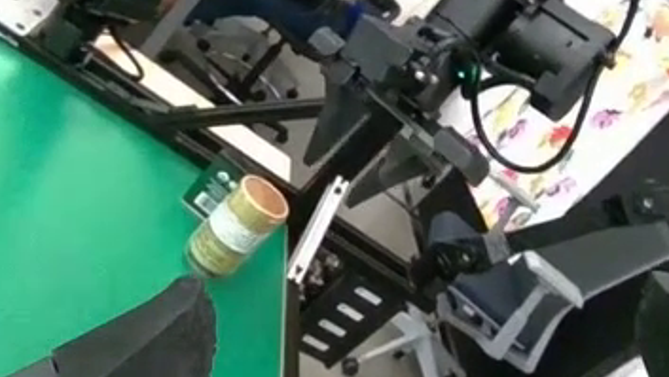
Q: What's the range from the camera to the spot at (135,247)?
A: The depth is 62.7 cm.
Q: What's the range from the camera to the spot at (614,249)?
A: The depth is 211.0 cm.
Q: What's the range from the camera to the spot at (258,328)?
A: The depth is 66.6 cm.
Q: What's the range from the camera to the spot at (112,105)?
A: The depth is 77.2 cm.
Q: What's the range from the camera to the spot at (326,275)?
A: The depth is 92.7 cm.
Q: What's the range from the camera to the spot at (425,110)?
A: The depth is 47.0 cm.
